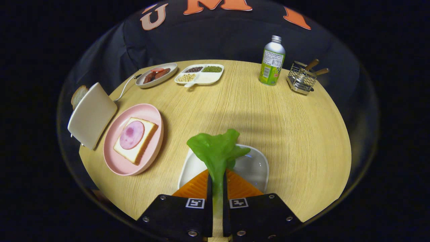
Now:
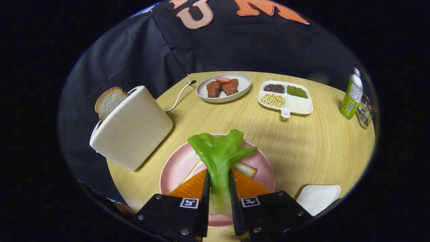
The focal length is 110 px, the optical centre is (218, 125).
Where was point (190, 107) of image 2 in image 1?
[130, 94]
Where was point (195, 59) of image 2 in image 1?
[147, 55]
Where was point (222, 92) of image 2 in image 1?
[153, 79]
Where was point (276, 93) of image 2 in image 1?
[191, 73]
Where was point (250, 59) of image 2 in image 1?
[188, 50]
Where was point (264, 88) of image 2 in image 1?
[185, 71]
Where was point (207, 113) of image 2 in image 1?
[140, 96]
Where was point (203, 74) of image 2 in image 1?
[149, 67]
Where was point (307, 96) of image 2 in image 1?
[219, 71]
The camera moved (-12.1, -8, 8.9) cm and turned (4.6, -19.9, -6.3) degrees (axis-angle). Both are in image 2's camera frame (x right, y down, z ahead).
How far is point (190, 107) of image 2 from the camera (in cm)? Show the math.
Same point in image 1: (130, 94)
Lens distortion: too large to triangulate
Depth ≈ 38.6 cm
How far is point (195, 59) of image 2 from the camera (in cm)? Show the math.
Same point in image 1: (147, 55)
Lens distortion: too large to triangulate
Depth ≈ 80.2 cm
